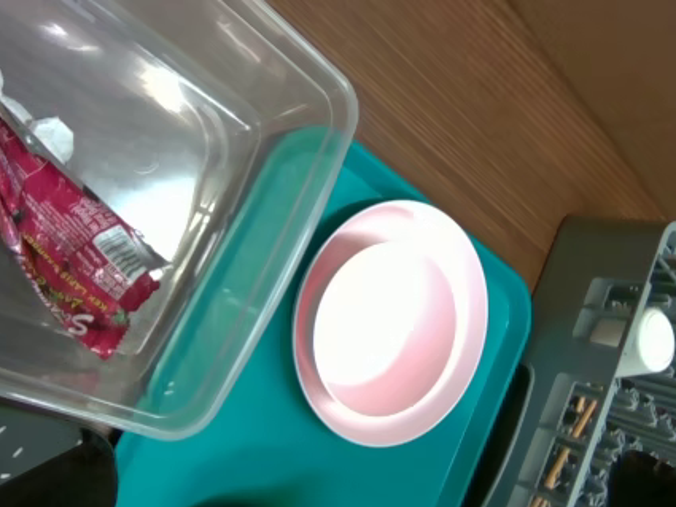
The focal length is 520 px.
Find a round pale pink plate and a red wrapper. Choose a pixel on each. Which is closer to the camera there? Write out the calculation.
Round pale pink plate: at (382, 398), depth ≈ 40.3 cm
Red wrapper: at (78, 248), depth ≈ 25.8 cm
Compare the depths: 25.8 < 40.3
Closer: red wrapper
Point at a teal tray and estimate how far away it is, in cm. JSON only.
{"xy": [379, 495], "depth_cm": 42.2}
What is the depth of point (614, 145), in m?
0.574
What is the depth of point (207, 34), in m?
0.257
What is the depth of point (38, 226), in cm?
23.8
